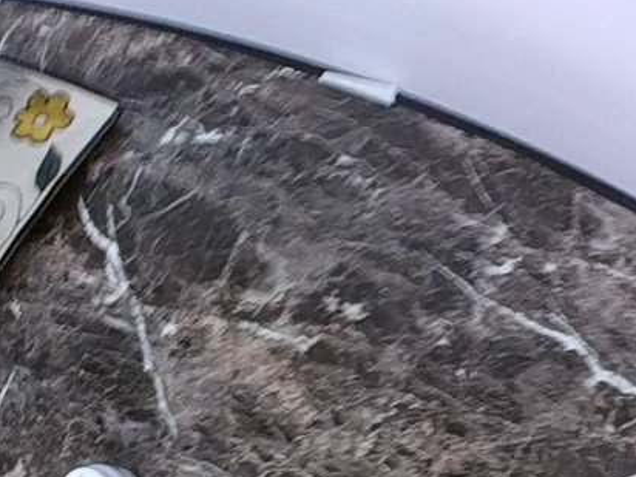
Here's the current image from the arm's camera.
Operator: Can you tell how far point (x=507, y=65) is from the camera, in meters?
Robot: Around 0.363 meters.
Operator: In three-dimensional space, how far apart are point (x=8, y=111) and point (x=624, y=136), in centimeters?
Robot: approx 47.1 centimeters
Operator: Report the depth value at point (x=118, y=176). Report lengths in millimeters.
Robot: Looks like 339 millimeters.
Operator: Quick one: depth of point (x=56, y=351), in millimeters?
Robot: The depth is 278 millimeters.
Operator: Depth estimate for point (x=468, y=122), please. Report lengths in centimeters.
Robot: 40.5 centimeters.
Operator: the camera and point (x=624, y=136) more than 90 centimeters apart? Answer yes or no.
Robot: no
